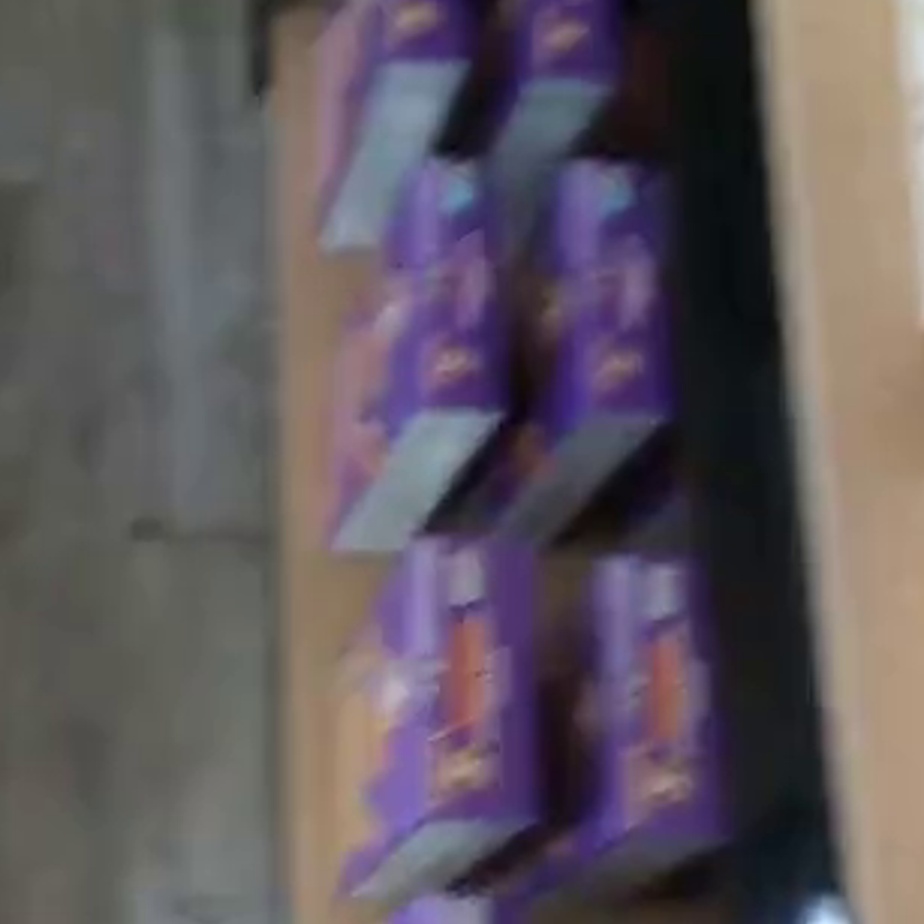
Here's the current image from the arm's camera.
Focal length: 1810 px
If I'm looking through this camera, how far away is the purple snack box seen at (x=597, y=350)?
I'd estimate 36.0in.

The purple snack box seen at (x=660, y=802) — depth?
That's 32.8in.

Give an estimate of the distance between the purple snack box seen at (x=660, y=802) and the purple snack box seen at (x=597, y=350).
Roughly 9.3in.

